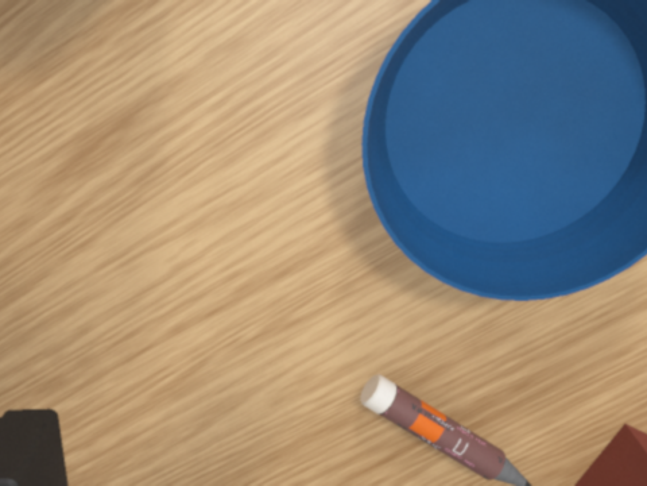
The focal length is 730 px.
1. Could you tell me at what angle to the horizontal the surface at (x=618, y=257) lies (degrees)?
76°
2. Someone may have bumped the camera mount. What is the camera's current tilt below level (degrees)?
69°
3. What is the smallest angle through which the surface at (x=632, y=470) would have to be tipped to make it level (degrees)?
90°
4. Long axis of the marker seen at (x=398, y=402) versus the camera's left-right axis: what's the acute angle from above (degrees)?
35°
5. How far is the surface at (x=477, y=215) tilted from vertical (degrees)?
90°
